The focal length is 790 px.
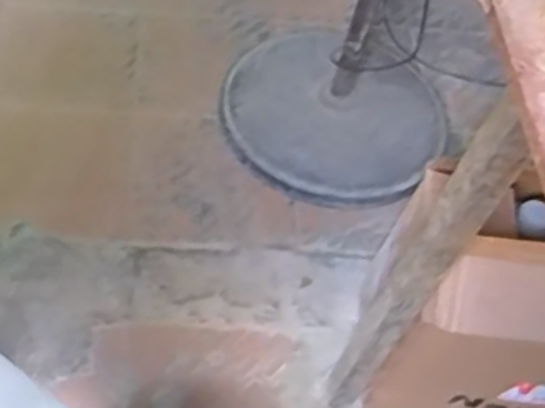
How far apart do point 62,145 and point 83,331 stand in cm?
41.9

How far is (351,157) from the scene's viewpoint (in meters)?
1.512

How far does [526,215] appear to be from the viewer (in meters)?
1.141

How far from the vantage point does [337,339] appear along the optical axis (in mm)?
1304

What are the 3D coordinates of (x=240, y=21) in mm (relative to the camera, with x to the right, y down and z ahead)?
(-74, -408, 1746)

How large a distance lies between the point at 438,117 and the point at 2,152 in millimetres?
874

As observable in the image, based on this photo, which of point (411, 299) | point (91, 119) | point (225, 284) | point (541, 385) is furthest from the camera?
point (91, 119)

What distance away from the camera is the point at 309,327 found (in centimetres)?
131.7

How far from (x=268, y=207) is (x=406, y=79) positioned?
437 millimetres

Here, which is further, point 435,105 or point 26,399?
point 435,105

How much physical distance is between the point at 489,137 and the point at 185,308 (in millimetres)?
717

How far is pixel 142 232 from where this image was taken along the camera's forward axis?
4.527ft

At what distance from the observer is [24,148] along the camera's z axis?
4.864 ft

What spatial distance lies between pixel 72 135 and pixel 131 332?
457mm

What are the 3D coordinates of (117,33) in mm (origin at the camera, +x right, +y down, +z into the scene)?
(-345, -378, 1709)

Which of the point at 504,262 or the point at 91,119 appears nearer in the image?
the point at 504,262

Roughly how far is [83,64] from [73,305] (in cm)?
58.9

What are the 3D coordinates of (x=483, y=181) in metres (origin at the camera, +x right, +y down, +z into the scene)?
(0.190, -0.021, 0.742)

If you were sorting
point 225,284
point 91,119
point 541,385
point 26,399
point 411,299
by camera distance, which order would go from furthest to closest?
point 91,119, point 225,284, point 541,385, point 411,299, point 26,399

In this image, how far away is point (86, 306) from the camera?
126.2 cm

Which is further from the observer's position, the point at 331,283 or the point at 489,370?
the point at 331,283

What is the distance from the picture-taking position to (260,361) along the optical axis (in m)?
1.272

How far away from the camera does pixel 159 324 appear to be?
1.277 meters
